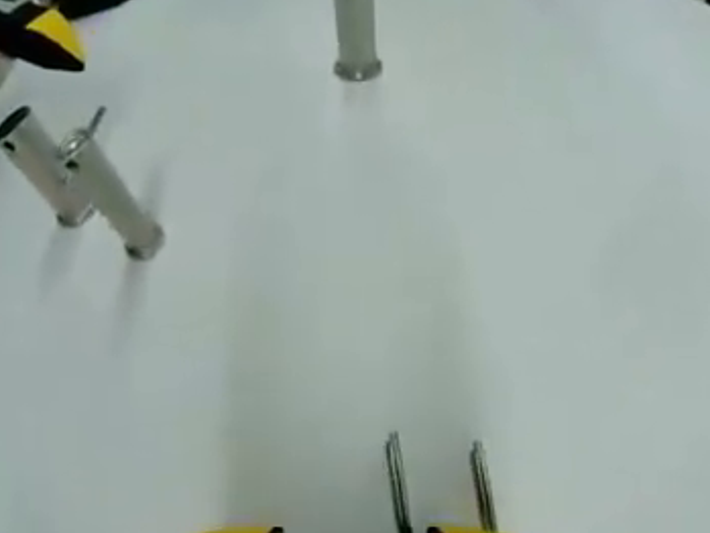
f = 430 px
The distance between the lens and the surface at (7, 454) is 122 millimetres.
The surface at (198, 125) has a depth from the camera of 208 millimetres.
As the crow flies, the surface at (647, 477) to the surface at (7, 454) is 251 millimetres.
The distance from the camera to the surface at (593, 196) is 177 millimetres.
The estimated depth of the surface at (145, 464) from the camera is 123 millimetres.
